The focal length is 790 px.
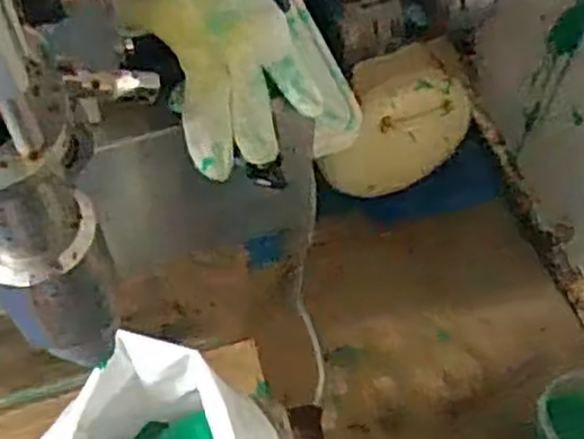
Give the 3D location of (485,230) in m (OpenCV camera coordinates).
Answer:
(0.360, 0.021, 1.524)

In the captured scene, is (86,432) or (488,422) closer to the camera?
(86,432)

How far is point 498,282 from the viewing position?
148.5 cm

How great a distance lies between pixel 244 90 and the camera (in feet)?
1.501

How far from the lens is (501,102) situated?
155.0 cm

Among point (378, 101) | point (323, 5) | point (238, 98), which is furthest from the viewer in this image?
point (378, 101)

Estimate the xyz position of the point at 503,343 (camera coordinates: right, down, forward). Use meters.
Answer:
(0.359, 0.212, 1.389)

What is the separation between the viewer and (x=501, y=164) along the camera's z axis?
1.611 m

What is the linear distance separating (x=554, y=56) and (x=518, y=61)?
3.86 inches

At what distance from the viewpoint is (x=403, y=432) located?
4.245ft

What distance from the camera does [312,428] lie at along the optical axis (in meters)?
0.702

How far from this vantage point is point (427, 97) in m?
1.320

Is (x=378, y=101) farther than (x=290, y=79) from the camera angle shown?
Yes

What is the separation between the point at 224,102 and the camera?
1.480 ft

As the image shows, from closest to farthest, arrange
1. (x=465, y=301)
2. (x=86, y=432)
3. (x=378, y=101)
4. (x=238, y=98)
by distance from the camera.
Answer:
(x=238, y=98) < (x=86, y=432) < (x=378, y=101) < (x=465, y=301)

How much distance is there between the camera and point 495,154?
1612mm

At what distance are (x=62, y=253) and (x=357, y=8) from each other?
970 millimetres

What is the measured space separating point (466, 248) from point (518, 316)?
0.156 metres

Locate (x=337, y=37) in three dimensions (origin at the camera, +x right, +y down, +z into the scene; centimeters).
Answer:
(6.5, -26.3, 116.2)

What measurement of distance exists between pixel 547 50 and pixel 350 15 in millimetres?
419

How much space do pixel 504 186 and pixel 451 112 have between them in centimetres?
31.5

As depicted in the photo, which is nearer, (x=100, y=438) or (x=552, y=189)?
(x=100, y=438)

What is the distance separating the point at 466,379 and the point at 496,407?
70 mm
